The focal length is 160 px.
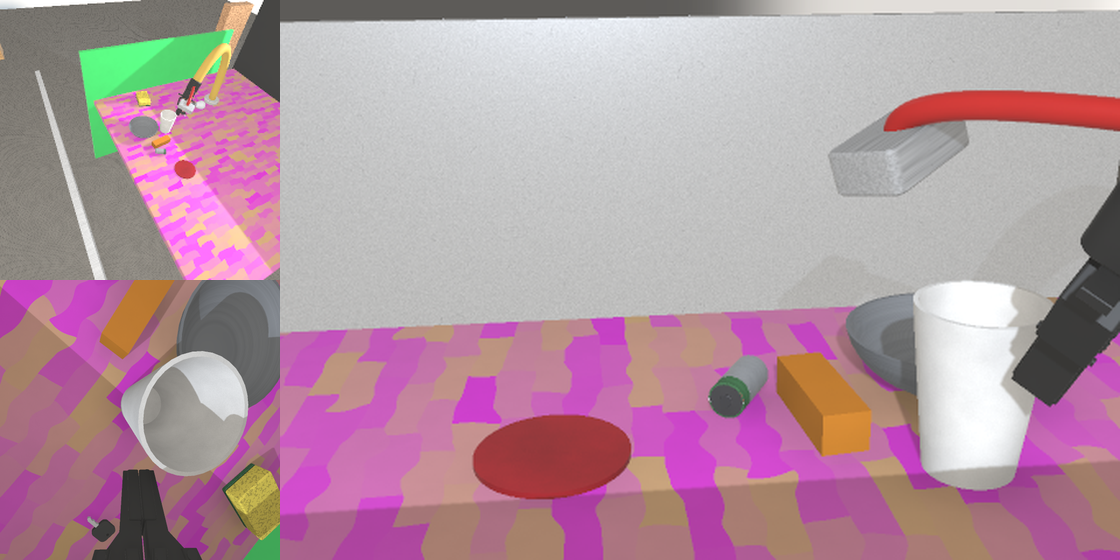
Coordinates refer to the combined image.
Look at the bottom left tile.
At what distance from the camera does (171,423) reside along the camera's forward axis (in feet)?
0.583

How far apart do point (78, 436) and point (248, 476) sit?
26.9 centimetres

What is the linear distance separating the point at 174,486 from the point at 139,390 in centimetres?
19.0

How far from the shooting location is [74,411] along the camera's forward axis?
0.176 meters

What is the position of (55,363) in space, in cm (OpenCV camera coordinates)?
(-9.2, -6.1, 16.1)

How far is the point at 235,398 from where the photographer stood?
117 millimetres

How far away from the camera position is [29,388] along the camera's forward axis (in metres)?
0.157

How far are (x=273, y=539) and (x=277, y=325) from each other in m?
0.499

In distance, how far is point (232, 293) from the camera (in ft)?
0.636

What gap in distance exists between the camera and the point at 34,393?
0.521 ft

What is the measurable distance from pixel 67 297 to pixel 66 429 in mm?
139

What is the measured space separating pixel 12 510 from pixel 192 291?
34.1cm

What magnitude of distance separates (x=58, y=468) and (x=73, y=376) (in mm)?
111

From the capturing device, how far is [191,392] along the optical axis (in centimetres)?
15.2

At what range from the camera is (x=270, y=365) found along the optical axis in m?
0.218

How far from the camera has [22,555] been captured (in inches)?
7.24

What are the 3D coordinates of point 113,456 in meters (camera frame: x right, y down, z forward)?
(-0.035, 0.048, 0.201)

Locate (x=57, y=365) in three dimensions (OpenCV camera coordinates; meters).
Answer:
(-0.090, -0.059, 0.162)
